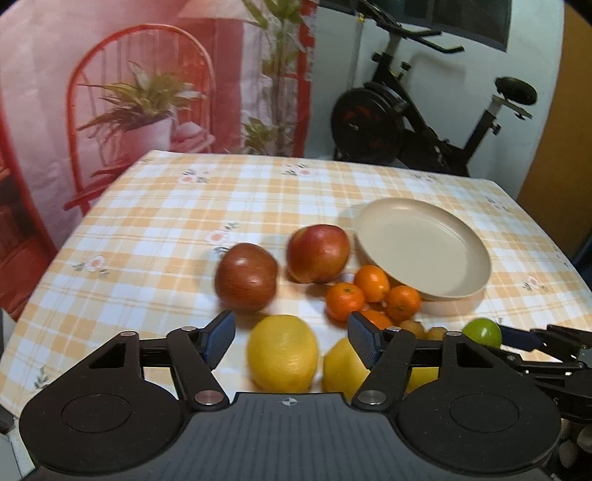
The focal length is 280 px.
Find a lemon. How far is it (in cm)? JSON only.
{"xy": [282, 349], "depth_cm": 18.0}
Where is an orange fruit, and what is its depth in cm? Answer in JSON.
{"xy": [344, 298], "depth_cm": 24.4}
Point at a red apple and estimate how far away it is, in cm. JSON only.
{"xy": [317, 252], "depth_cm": 26.1}
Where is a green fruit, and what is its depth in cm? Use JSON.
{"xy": [484, 331], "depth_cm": 18.8}
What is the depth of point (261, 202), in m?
0.404
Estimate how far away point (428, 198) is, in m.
0.456
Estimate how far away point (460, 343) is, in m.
0.079
